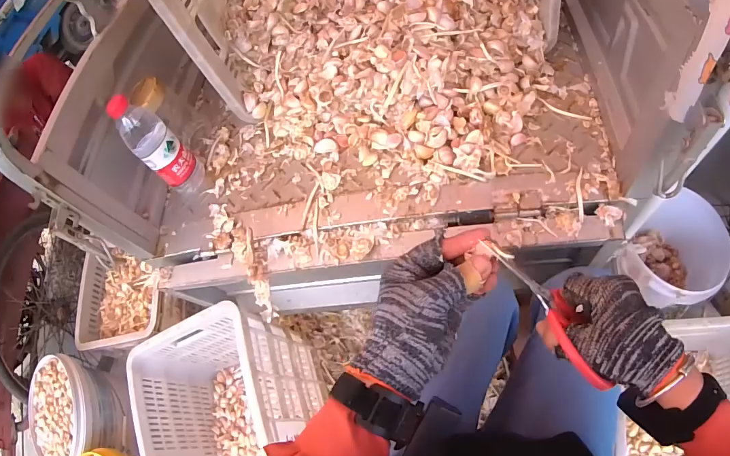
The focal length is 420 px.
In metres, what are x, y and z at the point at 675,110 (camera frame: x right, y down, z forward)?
(0.262, -0.118, 0.285)

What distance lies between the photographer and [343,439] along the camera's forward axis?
275mm

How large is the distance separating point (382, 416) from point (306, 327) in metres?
0.740

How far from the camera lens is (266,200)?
62.1 centimetres

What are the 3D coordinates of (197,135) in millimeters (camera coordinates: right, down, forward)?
(-325, -180, 740)

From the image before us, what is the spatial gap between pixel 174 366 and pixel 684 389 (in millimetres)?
1001

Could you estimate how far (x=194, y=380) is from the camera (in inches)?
38.59

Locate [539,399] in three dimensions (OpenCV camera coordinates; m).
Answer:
(0.194, 0.195, 0.414)

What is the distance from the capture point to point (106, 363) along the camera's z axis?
1182 mm

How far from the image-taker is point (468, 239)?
1.110 feet

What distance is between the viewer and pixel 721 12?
18.4cm

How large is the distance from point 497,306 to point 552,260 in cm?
24.8

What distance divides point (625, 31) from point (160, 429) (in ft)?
3.715

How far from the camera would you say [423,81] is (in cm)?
54.7

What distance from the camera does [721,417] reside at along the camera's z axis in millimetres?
207

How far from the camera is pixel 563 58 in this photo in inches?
23.46
